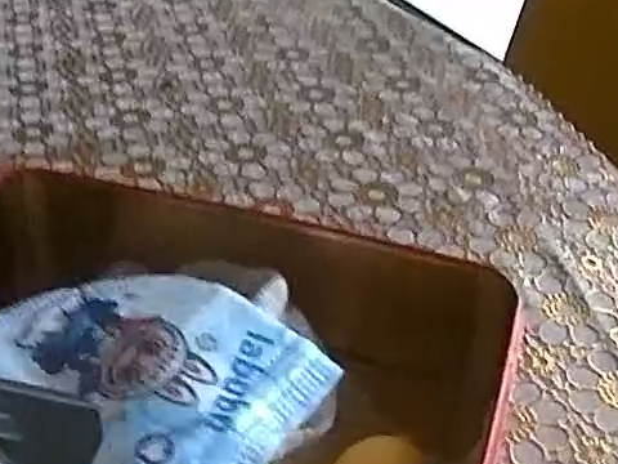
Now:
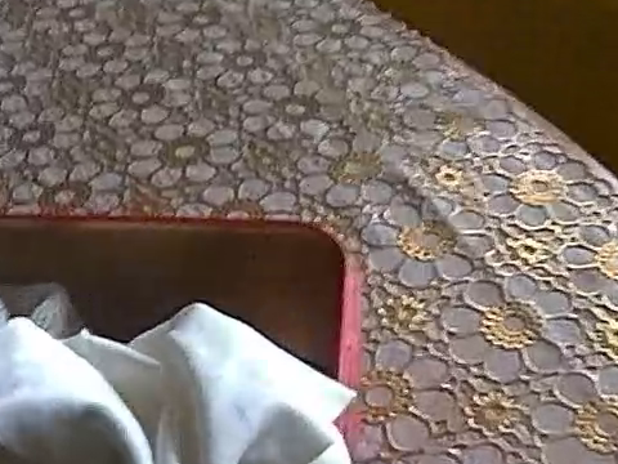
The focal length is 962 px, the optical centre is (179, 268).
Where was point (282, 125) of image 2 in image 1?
[460, 190]
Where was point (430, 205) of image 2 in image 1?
[572, 281]
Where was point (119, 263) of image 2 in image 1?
[335, 269]
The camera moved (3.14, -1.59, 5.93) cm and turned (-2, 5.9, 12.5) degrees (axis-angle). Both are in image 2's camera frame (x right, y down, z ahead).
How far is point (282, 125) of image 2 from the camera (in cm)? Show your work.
Same point in image 1: (460, 190)
Lens distortion: too large to triangulate
Depth by eye ≈ 36.4 cm
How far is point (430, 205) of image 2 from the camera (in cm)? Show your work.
Same point in image 1: (572, 281)
Lens distortion: too large to triangulate
Depth by eye ≈ 31.7 cm
